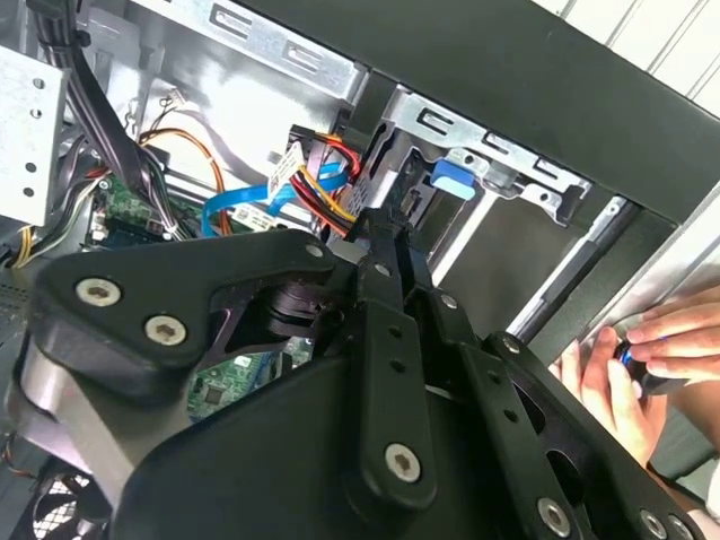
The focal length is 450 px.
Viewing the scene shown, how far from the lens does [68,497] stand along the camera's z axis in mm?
344

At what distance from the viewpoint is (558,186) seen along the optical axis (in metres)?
0.163

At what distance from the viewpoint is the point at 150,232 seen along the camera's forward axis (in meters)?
0.321

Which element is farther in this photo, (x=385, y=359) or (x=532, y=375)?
(x=532, y=375)

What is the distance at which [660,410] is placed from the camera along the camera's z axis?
0.445 meters

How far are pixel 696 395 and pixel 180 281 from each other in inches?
29.10

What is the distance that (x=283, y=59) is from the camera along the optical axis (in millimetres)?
134

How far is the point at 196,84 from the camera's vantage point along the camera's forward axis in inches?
11.44

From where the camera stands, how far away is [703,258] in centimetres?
39.5

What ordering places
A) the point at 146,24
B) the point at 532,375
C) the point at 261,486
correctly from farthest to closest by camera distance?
the point at 146,24, the point at 532,375, the point at 261,486

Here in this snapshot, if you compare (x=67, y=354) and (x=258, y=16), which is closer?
(x=67, y=354)

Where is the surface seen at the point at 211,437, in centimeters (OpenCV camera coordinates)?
(-2.0, 2.3, 6.1)

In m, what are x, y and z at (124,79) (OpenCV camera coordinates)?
(-0.124, -0.100, 0.232)

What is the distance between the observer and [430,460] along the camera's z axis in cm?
6.5

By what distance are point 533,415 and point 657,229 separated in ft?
0.352

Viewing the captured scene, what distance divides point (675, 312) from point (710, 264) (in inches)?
2.44

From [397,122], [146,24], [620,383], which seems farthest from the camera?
[620,383]

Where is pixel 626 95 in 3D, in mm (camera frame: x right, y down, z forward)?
(85, -56, 142)

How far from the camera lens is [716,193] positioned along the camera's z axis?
361 mm

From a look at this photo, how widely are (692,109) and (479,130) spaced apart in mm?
69

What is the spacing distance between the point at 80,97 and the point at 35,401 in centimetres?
14.4

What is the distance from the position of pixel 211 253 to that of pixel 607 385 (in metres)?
0.430

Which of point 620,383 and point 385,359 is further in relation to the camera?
point 620,383
